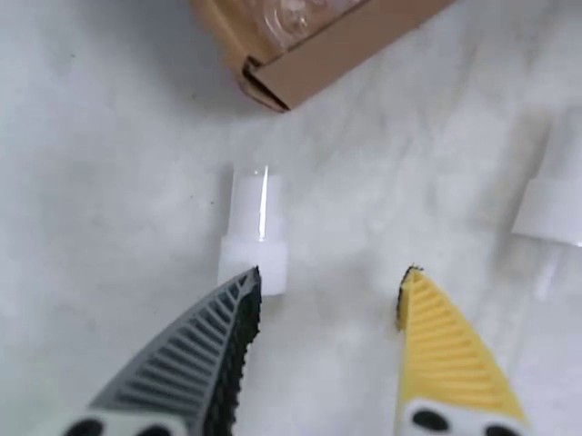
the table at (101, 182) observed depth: 17.3 centimeters
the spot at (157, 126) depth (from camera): 16.6 centimeters
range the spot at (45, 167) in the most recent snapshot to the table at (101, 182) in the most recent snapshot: 2.9 centimeters
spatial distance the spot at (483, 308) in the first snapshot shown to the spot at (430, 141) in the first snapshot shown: 6.1 centimeters
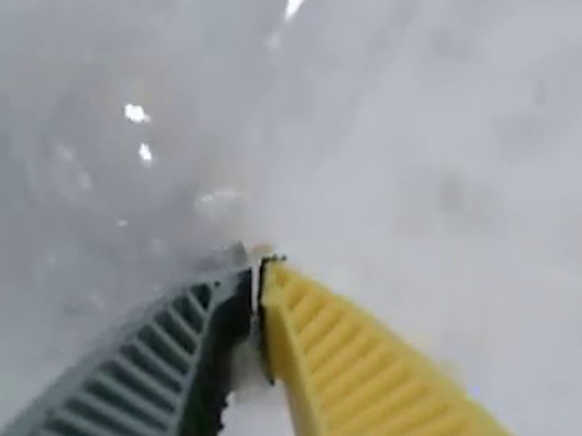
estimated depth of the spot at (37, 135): 13.0 centimeters
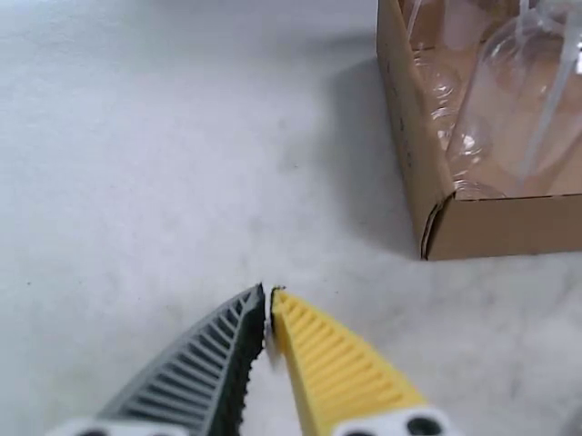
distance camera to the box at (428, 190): 17.9 centimeters
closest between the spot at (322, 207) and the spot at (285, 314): The spot at (285, 314)
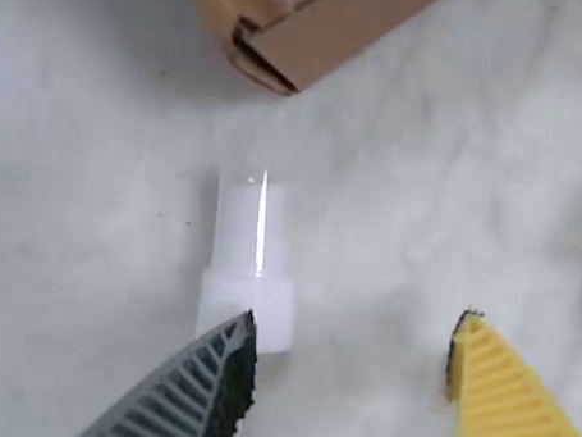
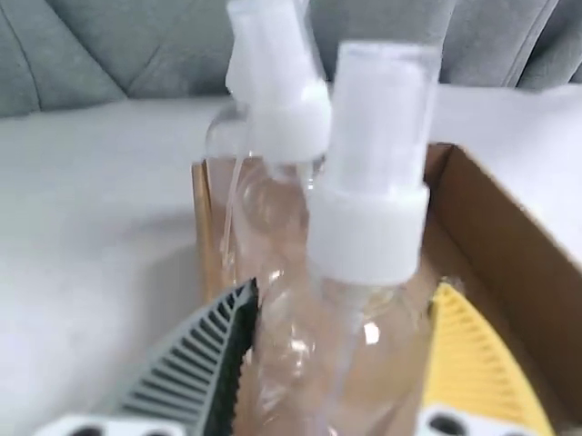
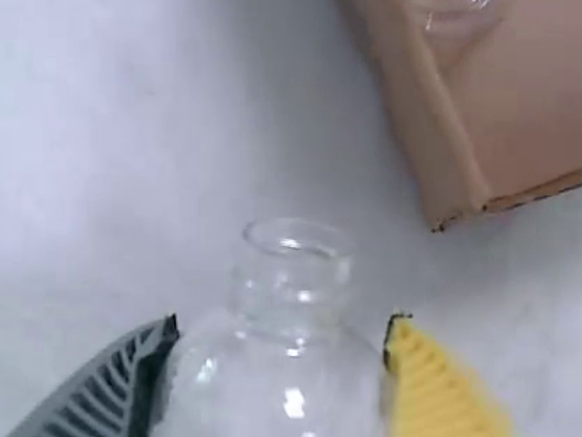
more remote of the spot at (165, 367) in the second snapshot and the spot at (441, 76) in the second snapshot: The spot at (441, 76) in the second snapshot
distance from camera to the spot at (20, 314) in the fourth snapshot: 17.5 centimeters
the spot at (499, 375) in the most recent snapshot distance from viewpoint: 18.7 centimeters
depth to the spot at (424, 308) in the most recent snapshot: 19.1 centimeters
